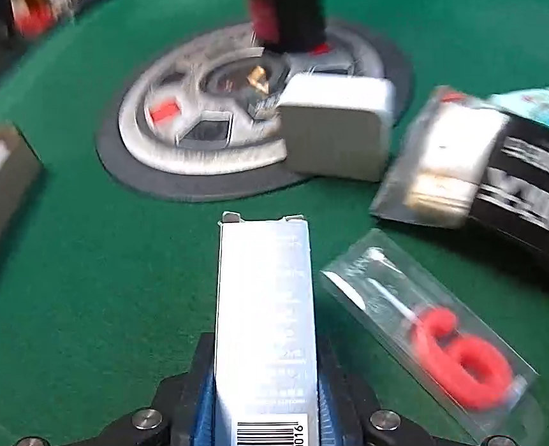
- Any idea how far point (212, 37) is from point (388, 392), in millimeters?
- 326 mm
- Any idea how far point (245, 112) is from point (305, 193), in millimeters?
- 83 mm
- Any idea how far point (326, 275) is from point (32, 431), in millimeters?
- 157 mm
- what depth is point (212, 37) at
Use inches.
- 13.1 in
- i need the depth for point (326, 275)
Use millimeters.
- 165 mm
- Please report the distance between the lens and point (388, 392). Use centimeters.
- 13.0 cm
